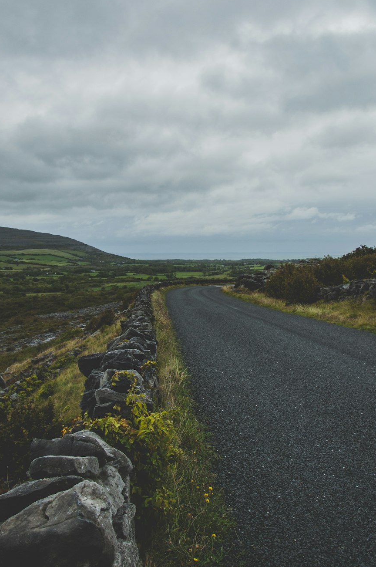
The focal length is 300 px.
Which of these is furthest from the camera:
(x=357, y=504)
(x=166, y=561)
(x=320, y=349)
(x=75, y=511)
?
(x=320, y=349)

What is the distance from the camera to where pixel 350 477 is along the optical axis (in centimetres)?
413

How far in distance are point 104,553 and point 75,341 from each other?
21.7 metres

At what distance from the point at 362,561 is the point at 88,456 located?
2.87 m

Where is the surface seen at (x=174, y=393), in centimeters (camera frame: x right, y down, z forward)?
(-31, 256, 703)

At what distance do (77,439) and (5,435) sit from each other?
2.37 m

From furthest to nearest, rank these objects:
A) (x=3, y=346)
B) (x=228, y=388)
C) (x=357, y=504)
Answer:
(x=3, y=346), (x=228, y=388), (x=357, y=504)

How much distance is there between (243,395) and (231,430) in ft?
5.05

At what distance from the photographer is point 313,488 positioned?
156 inches

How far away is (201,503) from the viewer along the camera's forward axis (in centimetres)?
381

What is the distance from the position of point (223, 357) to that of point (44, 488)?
26.2 feet

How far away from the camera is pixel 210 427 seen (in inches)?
228

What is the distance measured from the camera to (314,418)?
577 cm

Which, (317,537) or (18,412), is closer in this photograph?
(317,537)

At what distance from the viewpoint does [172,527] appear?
3.41 metres

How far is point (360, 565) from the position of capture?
9.53 feet

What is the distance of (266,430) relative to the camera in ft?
18.0

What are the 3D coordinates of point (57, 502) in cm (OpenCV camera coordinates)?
(-101, 171, 241)

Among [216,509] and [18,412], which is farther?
[18,412]

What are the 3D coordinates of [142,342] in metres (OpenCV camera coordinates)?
(-1.38, 1.82, 9.24)

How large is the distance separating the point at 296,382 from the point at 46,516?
6527mm

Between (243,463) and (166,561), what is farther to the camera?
(243,463)

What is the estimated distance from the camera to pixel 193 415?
242 inches
